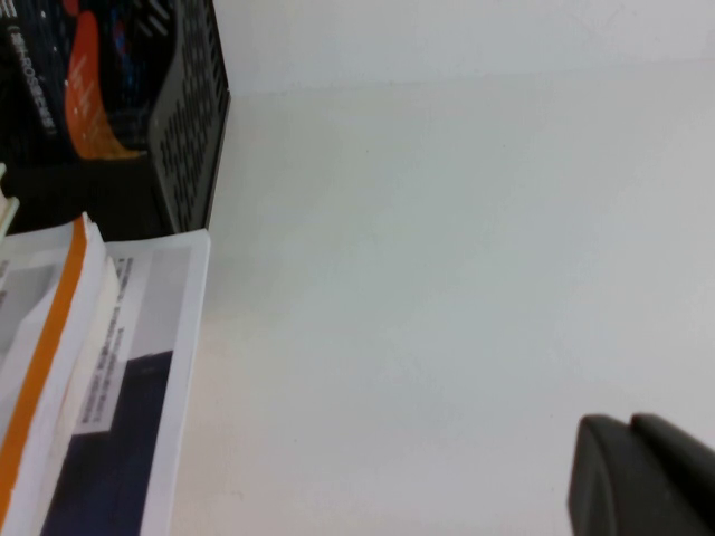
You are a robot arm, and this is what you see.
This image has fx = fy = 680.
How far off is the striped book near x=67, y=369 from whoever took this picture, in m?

approximately 0.251 metres

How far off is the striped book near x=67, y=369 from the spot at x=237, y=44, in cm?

approximately 37.5 centimetres

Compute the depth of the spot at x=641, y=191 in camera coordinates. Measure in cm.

approximately 44.3 centimetres

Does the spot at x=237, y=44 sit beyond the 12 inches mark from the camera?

yep

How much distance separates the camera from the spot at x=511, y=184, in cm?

approximately 45.5 centimetres

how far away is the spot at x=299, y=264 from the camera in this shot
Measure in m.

approximately 0.401 metres

